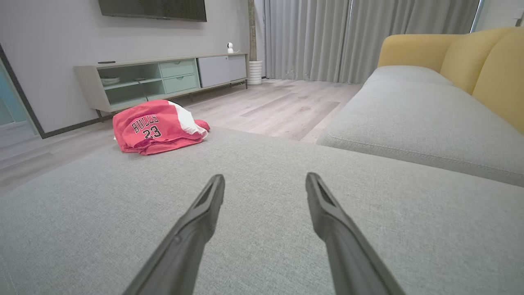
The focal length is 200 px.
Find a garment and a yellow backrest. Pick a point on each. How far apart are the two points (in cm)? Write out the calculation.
Garment: pixel (155, 126), depth ≈ 46.5 cm
Yellow backrest: pixel (468, 50), depth ≈ 129.2 cm
Difference across the image ≈ 179.3 cm
Depth difference = 129.2 - 46.5 = 82.7 cm
Distance = √(difference across the image² + depth difference²) = √(179.3² + 82.7²) = 197.5 cm
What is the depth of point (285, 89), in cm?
301.5
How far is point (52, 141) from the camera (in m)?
1.565
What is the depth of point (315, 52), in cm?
349.0
